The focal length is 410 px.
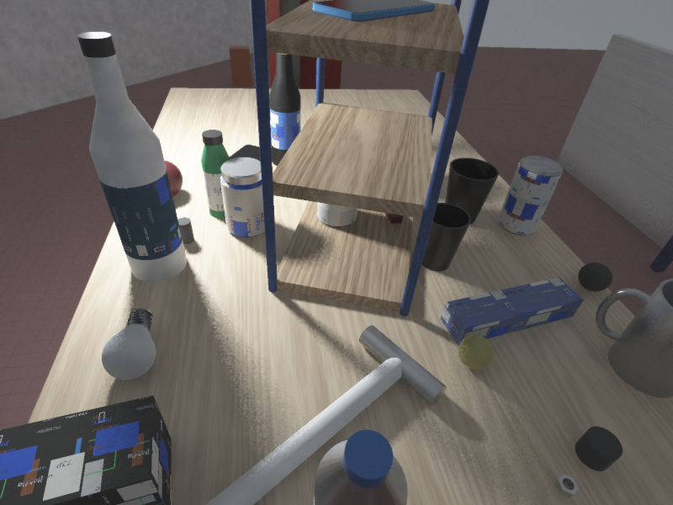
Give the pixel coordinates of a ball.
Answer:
(595, 277)

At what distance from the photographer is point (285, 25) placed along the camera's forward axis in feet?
1.253

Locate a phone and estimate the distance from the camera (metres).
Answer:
(372, 8), 0.436 metres

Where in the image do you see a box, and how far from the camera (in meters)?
[510,309], 0.517 meters

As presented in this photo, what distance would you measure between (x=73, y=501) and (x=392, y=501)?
8.79 inches

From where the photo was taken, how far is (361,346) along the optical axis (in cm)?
50.1

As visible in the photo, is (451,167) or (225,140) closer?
(451,167)

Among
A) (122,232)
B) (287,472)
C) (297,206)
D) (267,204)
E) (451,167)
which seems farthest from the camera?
(297,206)

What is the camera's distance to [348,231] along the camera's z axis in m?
0.653

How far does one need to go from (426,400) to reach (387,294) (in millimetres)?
154

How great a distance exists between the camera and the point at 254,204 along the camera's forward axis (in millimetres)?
613

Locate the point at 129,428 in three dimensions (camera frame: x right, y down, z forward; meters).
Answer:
(-0.166, 0.142, 0.326)

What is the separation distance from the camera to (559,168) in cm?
64.1

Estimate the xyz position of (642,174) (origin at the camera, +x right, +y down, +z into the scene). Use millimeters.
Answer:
(1421, -362, 1885)

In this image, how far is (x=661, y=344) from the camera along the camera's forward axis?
436 mm

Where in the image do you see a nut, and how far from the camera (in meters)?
[570, 484], 0.385 meters

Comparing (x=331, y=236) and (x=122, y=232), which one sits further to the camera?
(x=331, y=236)

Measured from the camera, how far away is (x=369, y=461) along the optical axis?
245 millimetres

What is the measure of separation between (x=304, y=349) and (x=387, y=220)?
0.288 m

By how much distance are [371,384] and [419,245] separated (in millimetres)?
163

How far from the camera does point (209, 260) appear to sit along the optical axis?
60.6 cm
